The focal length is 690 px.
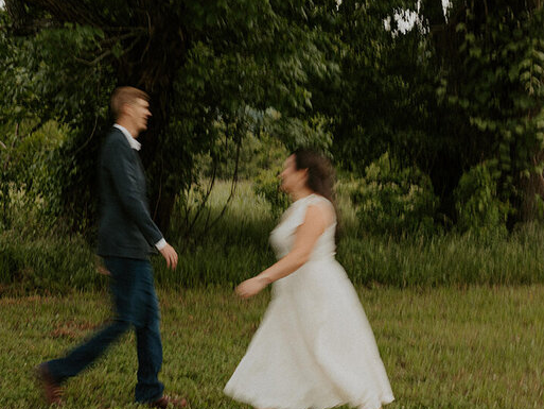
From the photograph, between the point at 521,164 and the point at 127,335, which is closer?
the point at 127,335

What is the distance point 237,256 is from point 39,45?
4463 mm

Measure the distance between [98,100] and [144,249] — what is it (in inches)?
271

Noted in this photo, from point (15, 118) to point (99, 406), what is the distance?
25.2ft

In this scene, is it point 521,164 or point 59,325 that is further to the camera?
point 521,164

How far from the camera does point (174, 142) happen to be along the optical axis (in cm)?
1116

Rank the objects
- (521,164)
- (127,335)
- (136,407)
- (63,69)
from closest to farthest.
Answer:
(136,407)
(127,335)
(63,69)
(521,164)

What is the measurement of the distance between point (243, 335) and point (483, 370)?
2.42m

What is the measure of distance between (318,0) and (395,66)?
6.77 feet

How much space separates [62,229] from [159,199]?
1.77 metres

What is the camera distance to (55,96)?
411 inches

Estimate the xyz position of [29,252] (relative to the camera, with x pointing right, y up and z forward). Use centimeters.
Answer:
(-357, -71, 986)

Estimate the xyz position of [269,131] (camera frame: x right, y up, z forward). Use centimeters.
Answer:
(-4, 125, 1173)

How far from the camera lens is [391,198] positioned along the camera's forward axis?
14061mm

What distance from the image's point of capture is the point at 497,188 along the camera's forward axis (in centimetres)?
1236

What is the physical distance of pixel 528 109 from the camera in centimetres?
1192

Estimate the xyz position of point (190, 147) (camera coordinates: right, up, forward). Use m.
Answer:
(-1.37, 0.96, 11.39)

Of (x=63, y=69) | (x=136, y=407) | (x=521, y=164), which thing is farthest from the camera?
(x=521, y=164)

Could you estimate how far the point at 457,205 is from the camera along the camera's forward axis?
1249 cm

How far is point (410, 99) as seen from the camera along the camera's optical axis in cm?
1409

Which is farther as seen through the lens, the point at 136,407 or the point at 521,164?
the point at 521,164

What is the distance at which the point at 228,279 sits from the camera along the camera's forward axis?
10.3 m

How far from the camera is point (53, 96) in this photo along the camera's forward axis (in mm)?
10597
